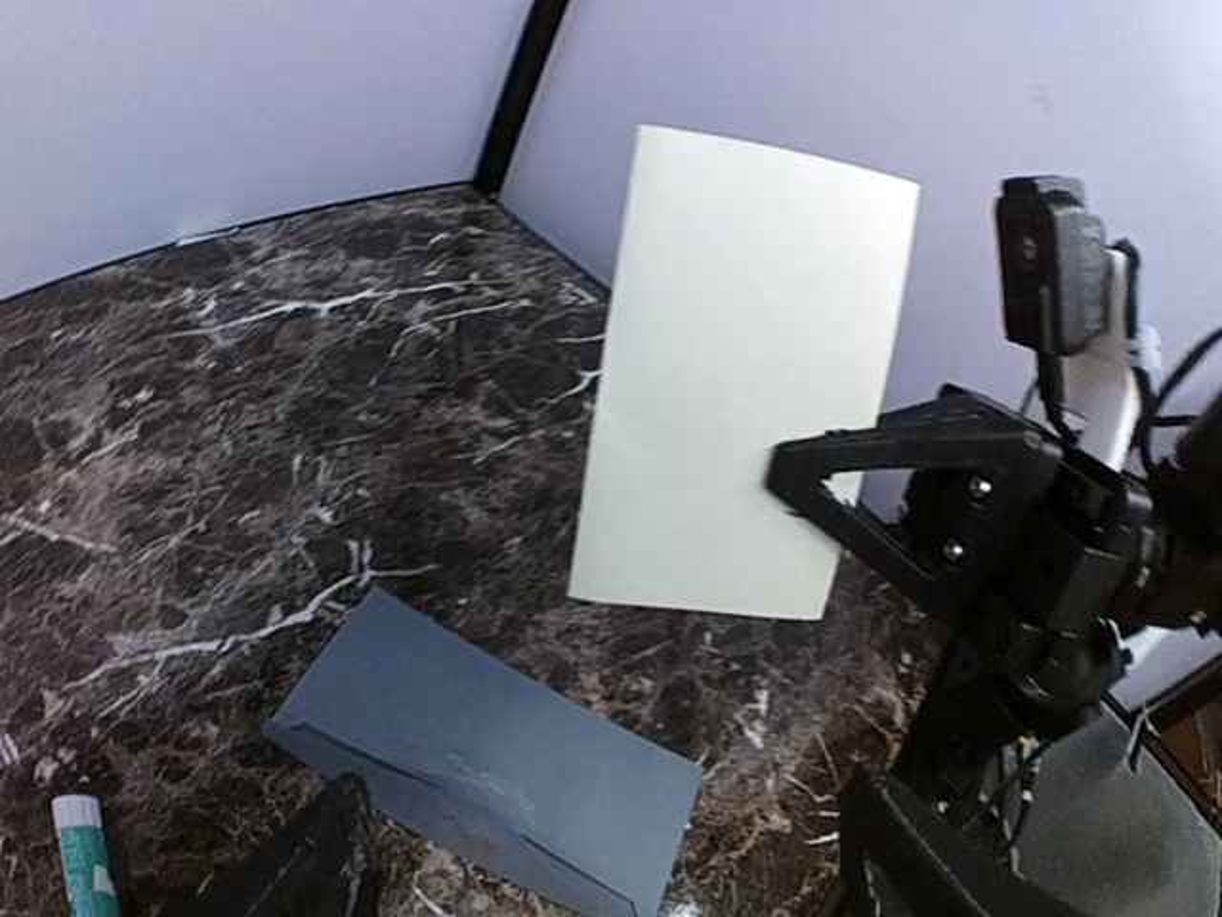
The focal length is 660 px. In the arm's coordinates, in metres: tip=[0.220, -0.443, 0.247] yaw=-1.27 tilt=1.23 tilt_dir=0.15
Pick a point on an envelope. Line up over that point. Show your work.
Envelope: pixel (516, 778)
Where the gripper would land: (419, 910)
Offset right in the picture ≈ 0.042 m
Offset up in the picture ≈ 0.076 m
Picture right, in the arm's axes = (cos(yaw), sin(yaw)) = (cos(-1.27), sin(-1.27)) = (0.296, -0.955)
Picture up, in the arm's axes = (-sin(yaw), cos(yaw)) = (0.955, 0.296)
Move = offset right × picture right + offset up × picture up = 0.042 × (0.296, -0.955) + 0.076 × (0.955, 0.296) = (0.085, -0.018) m
Goal = tip + move = (0.220, -0.443) + (0.085, -0.018) = (0.305, -0.461) m
Length of the move = √(0.085² + (-0.018)²) = 0.087 m
Already lined up (within 0.02 m)? 0.087 ≥ 0.02, so no
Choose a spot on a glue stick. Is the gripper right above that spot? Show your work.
Glue stick: pixel (79, 812)
Where the gripper would land: (419, 910)
Offset right in the picture ≈ -0.164 m
Offset up in the picture ≈ 0.003 m
Picture right, in the arm's axes = (cos(yaw), sin(yaw)) = (cos(-1.27), sin(-1.27)) = (0.296, -0.955)
Picture up, in the arm's axes = (-sin(yaw), cos(yaw)) = (0.955, 0.296)
Move = offset right × picture right + offset up × picture up = -0.164 × (0.296, -0.955) + 0.003 × (0.955, 0.296) = (-0.046, 0.158) m
Goal = tip + move = (0.220, -0.443) + (-0.046, 0.158) = (0.174, -0.285) m
Length of the move = √((-0.046)² + 0.158²) = 0.165 m
Lined up (within 0.02 m)? 0.165 ≥ 0.02, so no
